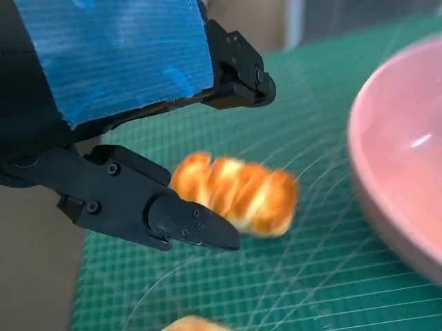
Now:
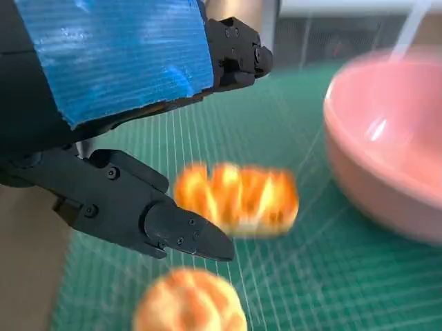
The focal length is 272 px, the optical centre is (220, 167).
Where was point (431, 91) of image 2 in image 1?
out of view
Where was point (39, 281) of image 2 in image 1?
[70, 305]
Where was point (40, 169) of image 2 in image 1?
on the gripper
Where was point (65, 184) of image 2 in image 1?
on the gripper
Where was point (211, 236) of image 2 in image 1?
on the gripper
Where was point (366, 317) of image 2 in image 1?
out of view
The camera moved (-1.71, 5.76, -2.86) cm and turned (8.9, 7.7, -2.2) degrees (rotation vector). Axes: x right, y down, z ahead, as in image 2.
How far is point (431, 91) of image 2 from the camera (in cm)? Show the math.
Same point in image 1: out of view, so can't triangulate
Depth: about 26.7 cm
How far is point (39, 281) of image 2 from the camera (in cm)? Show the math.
Same point in image 1: (70, 305)
Lens distortion: small
Without the rotation = (70, 305) rotated by (-8.9, -7.7, 2.2) degrees = (-9, 373)
Disparity in y = 373 - 281 = 92 px
Pixels from centre = 373 - 167 = 206 px
Depth = (focal length * move down - pixels from centre * move ahead) / disparity = (272 * 5.76 - 206 * (-2.86)) / 92 = (1566.72 - (-589.16)) / 92 = 2155.88 / 92 = 23.4 cm
